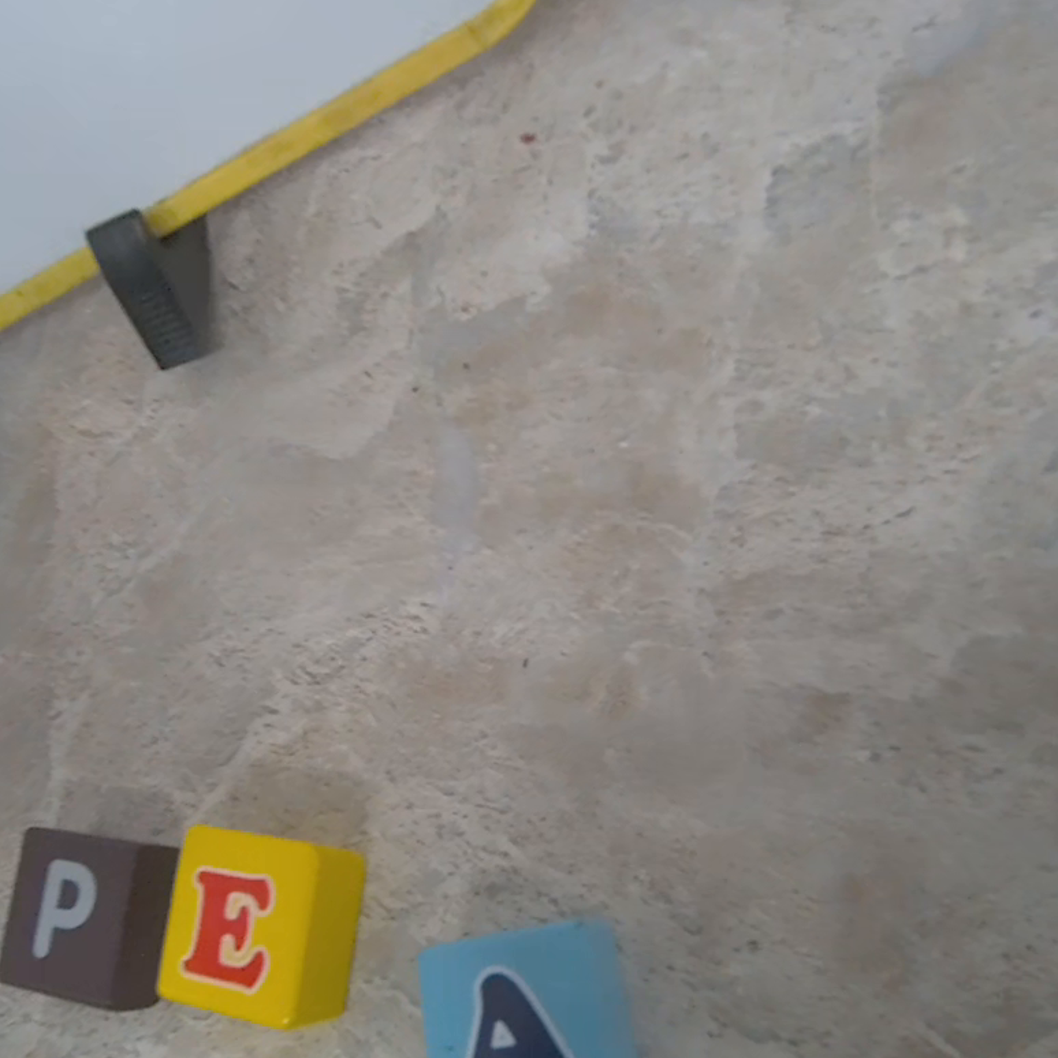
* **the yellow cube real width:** 34mm.
